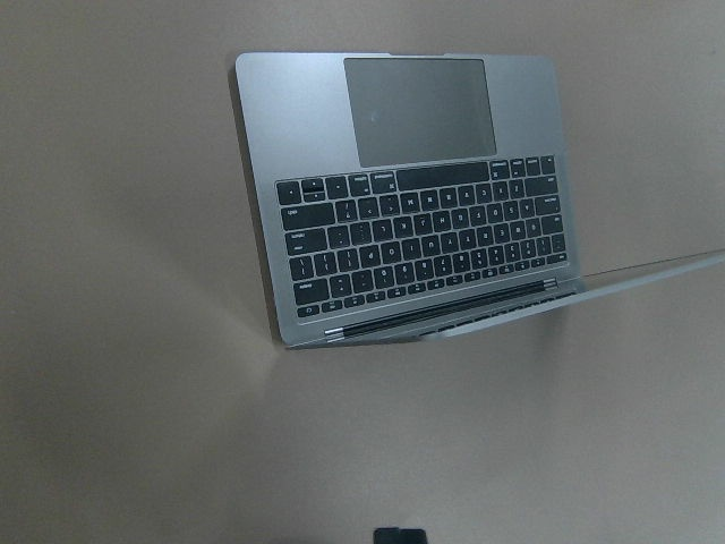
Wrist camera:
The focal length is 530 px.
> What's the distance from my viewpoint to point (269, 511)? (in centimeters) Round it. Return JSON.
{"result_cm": 39}
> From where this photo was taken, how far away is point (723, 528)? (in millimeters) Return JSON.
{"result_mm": 629}
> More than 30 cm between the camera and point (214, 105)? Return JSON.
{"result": true}
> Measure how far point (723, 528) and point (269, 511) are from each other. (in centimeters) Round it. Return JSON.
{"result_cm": 57}
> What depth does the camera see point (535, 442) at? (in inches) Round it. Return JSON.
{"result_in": 20}
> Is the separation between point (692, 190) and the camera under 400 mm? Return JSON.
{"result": false}
